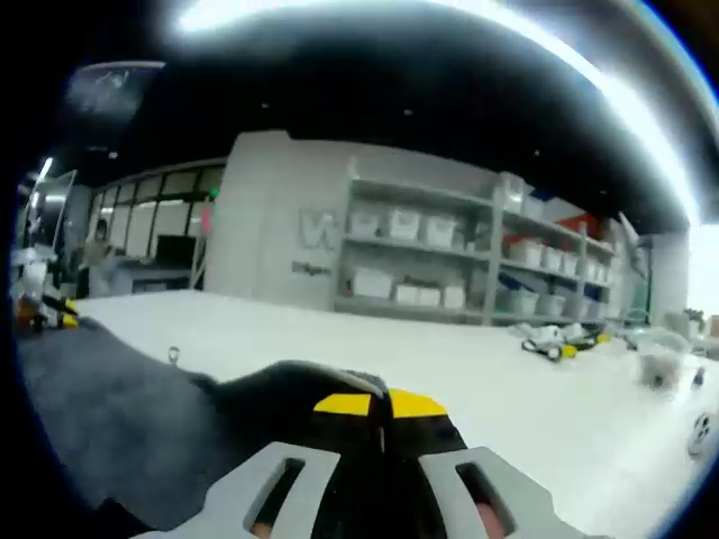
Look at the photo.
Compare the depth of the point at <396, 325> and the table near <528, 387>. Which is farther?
point at <396, 325>
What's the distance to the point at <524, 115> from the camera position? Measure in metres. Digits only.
1.67
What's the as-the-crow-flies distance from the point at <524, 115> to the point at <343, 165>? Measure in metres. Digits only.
2.20
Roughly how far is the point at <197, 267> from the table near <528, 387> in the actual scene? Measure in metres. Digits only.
3.05
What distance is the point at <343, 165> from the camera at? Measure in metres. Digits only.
2.66
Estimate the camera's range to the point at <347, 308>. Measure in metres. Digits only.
2.52
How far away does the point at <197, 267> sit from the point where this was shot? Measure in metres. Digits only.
2.23
